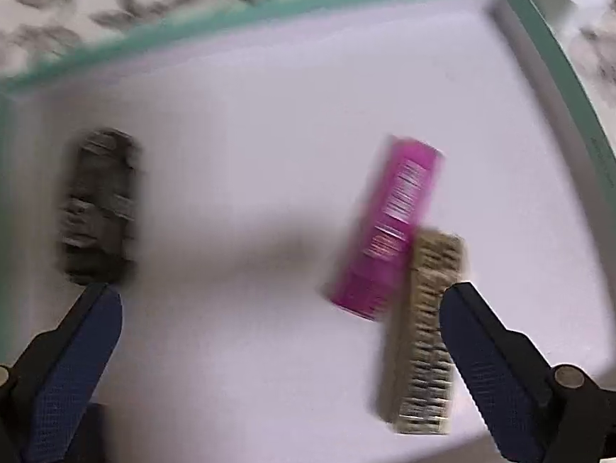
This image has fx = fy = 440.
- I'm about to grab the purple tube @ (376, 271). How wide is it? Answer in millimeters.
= 22
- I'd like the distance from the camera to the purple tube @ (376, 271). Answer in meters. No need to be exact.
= 0.17
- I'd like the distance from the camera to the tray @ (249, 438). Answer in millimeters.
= 155
